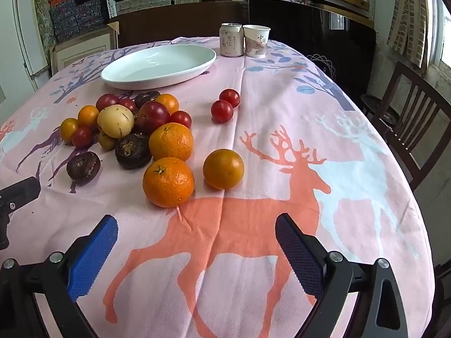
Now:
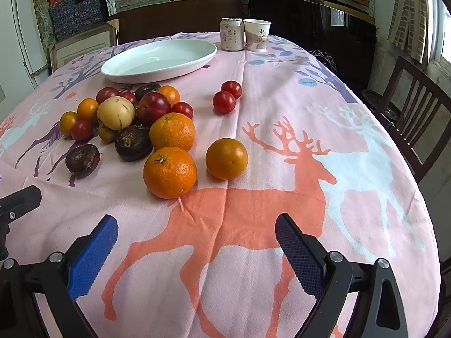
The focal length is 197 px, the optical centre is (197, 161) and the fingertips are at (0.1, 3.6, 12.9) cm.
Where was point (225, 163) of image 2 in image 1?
[222, 174]
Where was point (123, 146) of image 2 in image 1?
[123, 154]
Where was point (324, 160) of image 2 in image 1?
[320, 169]
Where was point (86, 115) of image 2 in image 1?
[86, 122]
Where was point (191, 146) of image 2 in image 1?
[189, 156]
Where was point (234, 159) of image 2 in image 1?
[231, 170]
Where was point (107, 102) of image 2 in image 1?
[108, 110]
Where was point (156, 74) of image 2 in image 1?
[156, 81]
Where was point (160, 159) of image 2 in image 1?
[159, 170]
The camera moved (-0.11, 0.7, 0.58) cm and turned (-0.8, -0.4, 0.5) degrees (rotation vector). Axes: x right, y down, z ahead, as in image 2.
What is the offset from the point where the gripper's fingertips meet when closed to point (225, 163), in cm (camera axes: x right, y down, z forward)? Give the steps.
In image 1: (222, 174)
Lens distortion: small
Corrected for the turn = (222, 174) rotated by (0.8, 0.4, -0.5) degrees = (223, 171)
Disparity in y = 171 - 163 = 8 px, too small to triangulate
Estimated depth ≈ 16.1 cm
Right of the camera = (x - centre x) * depth / focal length = (225 - 197) * 16.1 / 197 = 2.3 cm
Down from the camera = (y - centre y) * depth / focal length = (163 - 161) * 16.1 / 197 = 0.2 cm
Offset = (right, down, depth) - fingertips = (2.3, 0.2, 16.1) - (0.1, 3.6, 12.9) = (2.2, -3.4, 3.2) cm
Would the fingertips close on that exact spot? no
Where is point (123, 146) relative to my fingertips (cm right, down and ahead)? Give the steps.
In image 1: (123, 154)
Lens distortion: small
Corrected for the turn = (123, 154) rotated by (0.8, 0.4, -0.5) degrees = (124, 152)
Disparity in y = 152 - 146 = 6 px, too small to triangulate
Estimated depth ≈ 19.8 cm
Right of the camera ≈ -7.8 cm
Down from the camera ≈ -1.6 cm
Offset = (right, down, depth) - fingertips = (-7.8, -1.6, 19.8) - (0.1, 3.6, 12.9) = (-7.9, -5.2, 6.9) cm
Would the fingertips close on that exact spot? no
